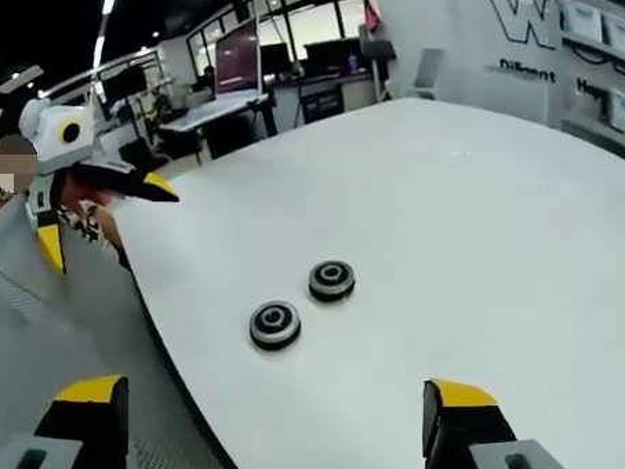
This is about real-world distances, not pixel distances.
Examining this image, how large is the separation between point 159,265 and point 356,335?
26.2 cm

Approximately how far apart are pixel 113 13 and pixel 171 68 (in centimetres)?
179.2

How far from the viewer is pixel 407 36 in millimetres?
1830

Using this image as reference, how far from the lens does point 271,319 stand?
0.231 meters

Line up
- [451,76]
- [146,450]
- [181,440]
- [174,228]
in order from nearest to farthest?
[146,450]
[181,440]
[174,228]
[451,76]

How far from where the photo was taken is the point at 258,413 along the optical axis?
180mm

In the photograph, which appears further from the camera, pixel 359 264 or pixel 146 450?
pixel 359 264

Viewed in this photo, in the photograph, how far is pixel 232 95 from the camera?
817 mm

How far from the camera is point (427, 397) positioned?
0.330 feet

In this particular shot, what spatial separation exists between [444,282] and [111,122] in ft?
13.062

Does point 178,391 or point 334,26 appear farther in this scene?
point 334,26

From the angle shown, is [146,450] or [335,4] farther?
[335,4]

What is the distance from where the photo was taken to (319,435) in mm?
164

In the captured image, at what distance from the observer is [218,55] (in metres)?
0.816

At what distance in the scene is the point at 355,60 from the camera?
2233mm

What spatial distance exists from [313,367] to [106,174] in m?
0.288

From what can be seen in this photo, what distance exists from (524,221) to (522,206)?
43 mm

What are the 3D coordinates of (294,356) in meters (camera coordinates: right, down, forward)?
(-0.013, 0.098, 0.220)

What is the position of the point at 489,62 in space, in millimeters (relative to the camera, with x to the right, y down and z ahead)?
(1263, -1168, 1484)

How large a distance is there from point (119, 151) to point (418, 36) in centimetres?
335.8

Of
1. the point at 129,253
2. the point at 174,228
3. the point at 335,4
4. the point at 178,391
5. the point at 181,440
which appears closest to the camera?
the point at 181,440

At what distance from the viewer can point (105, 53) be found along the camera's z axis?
10.361 feet

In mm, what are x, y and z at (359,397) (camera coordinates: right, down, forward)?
(37, 116, 184)
